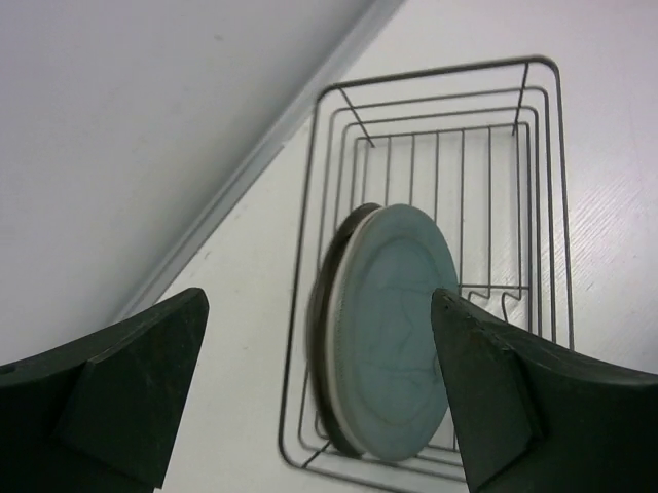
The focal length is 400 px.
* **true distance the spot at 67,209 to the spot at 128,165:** 9.2 cm.
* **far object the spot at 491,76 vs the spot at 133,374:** The spot at 491,76.
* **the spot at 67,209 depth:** 50.5 cm.
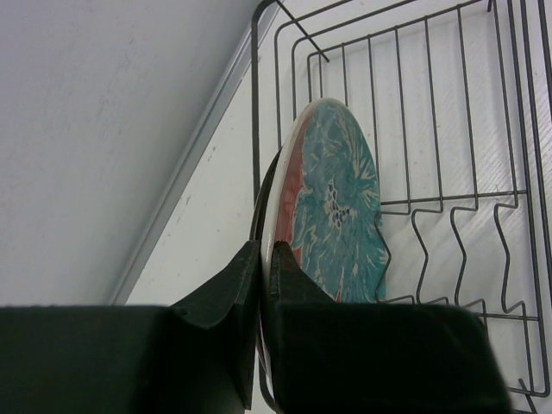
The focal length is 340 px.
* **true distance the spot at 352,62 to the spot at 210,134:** 23.9 cm.
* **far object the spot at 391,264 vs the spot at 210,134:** The spot at 210,134.
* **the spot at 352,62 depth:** 40.0 cm.
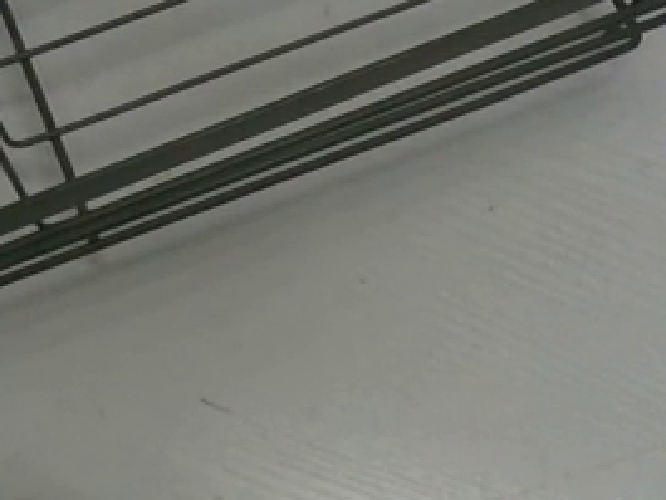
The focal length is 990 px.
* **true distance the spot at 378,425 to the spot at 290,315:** 4.6 cm.
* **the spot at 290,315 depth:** 32.1 cm.
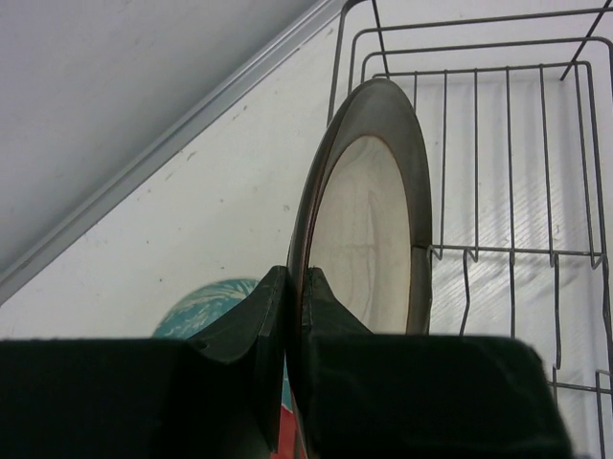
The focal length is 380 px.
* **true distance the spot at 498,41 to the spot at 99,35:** 42.8 cm.
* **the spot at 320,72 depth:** 45.1 cm.
